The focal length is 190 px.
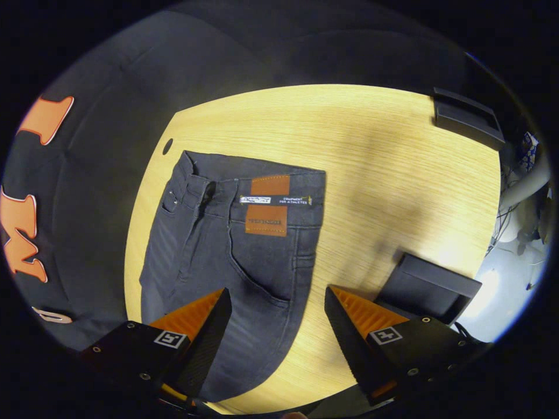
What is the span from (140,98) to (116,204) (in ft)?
1.25

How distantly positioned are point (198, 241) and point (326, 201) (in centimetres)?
17.5

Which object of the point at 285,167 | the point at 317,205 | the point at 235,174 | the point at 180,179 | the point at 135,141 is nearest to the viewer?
the point at 317,205

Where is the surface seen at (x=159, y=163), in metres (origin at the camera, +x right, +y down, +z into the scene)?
(-0.313, -0.139, 0.400)

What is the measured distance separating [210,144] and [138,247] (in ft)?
1.16

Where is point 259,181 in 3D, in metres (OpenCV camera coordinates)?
(-0.022, -0.035, 0.204)

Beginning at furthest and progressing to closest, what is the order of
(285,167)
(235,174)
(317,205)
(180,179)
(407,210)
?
(180,179) > (235,174) > (285,167) > (317,205) > (407,210)

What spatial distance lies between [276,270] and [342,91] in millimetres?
261

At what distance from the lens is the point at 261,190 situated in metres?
0.20

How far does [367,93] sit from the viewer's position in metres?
0.17

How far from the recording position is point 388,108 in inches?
6.07

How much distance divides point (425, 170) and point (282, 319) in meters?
0.21

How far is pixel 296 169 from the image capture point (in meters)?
0.19

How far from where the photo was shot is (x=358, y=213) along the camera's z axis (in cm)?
15.2

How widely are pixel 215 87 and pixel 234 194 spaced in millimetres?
530

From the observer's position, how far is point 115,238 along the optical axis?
417mm

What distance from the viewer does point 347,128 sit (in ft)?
0.57

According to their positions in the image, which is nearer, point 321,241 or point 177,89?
point 321,241

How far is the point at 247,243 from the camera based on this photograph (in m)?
0.19

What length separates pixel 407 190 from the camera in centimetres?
13.4

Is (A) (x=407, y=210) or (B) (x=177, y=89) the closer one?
(A) (x=407, y=210)

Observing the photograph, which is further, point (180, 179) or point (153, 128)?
point (153, 128)

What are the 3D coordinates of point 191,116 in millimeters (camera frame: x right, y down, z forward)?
(-227, -278, 387)
